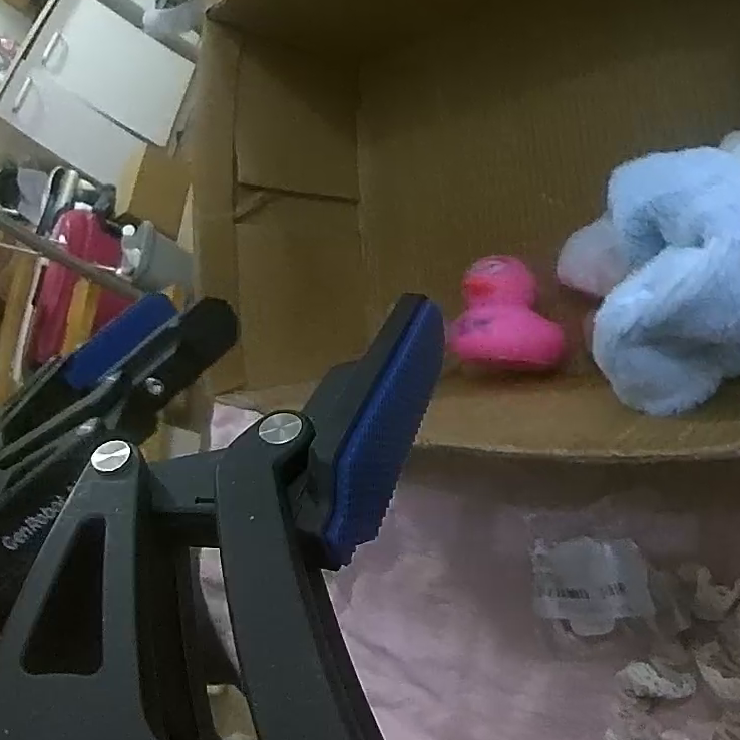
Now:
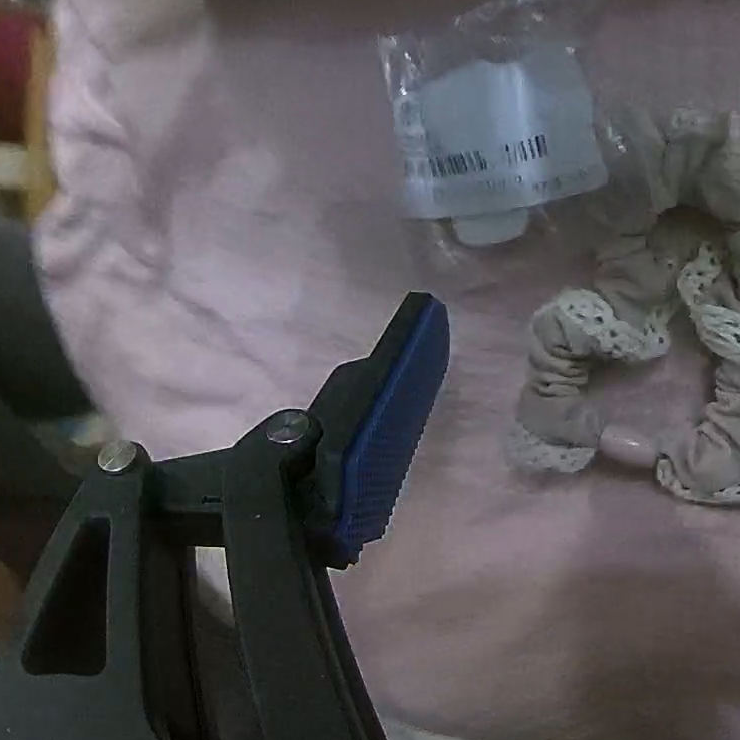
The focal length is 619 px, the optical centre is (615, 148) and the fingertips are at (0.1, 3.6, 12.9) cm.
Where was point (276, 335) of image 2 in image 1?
[441, 671]
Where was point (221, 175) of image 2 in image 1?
[397, 568]
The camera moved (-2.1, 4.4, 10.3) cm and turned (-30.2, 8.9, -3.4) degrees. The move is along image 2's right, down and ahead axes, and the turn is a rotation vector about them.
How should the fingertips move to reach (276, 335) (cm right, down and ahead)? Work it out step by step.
Same point in image 1: (441, 671)
Lens distortion: too large to triangulate
Depth ≈ 15.7 cm
Right of the camera ≈ -10.0 cm
Down from the camera ≈ 5.5 cm
From the fingertips = (right, down, depth) − fingertips = (-10.0, 5.5, 15.7) − (0.1, 3.6, 12.9) = (-10.1, 1.9, 2.8) cm
Would closing now pinch that exact spot? no
